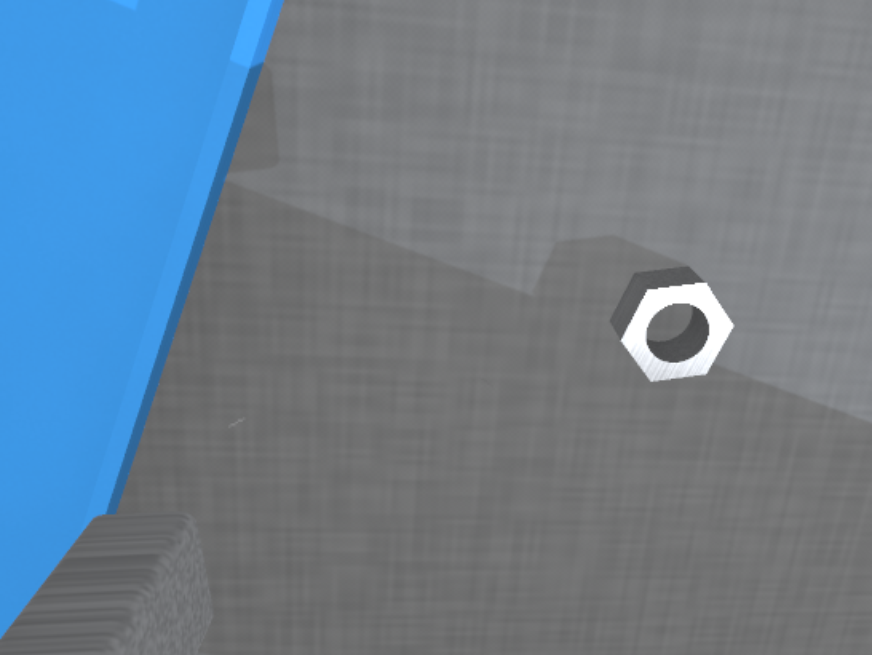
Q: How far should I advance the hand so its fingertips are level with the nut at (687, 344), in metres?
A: 0.06 m ahead.
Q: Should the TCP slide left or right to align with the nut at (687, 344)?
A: For the nut at (687, 344), it's right.
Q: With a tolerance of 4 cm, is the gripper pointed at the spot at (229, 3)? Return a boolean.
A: false
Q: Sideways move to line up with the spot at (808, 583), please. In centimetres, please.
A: Maybe 6 cm right.
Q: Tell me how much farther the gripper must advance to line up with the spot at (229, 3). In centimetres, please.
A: About 5 cm along the axis.
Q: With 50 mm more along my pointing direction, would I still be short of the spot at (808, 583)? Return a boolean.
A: true
